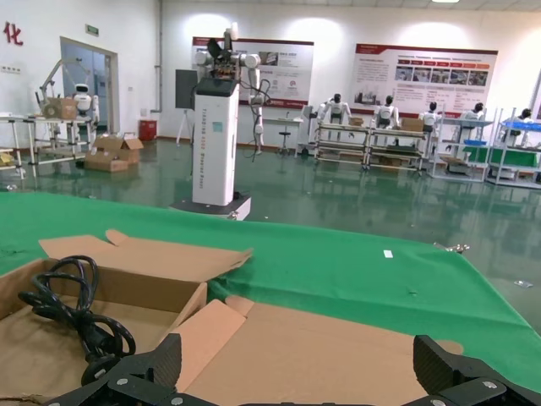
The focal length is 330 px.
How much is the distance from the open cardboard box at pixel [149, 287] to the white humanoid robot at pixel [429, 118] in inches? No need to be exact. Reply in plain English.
The estimated distance from the white humanoid robot at pixel [429, 118] to the open cardboard box at pixel [149, 287] is 257 inches.
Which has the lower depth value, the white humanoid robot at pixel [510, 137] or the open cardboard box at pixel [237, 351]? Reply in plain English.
Between the white humanoid robot at pixel [510, 137] and the open cardboard box at pixel [237, 351], the one that comes first in depth is the open cardboard box.
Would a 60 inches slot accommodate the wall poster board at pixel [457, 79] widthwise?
yep
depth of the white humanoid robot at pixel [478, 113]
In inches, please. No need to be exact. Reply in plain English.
Along the camera's viewing axis, the white humanoid robot at pixel [478, 113] is 239 inches out.
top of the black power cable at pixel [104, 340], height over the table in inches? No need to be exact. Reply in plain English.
The top of the black power cable at pixel [104, 340] is 3 inches above the table.
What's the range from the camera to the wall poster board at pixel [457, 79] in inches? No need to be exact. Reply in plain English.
The camera is separated from the wall poster board at pixel [457, 79] by 243 inches.
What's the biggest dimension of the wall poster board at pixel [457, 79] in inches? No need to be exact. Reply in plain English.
The estimate for the length of the wall poster board at pixel [457, 79] is 99 inches.
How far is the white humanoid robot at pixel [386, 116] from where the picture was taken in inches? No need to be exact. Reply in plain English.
The camera's distance to the white humanoid robot at pixel [386, 116] comes out to 244 inches.
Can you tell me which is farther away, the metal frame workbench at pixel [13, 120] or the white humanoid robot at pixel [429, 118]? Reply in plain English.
Between the metal frame workbench at pixel [13, 120] and the white humanoid robot at pixel [429, 118], the greater distance from the camera belongs to the white humanoid robot.
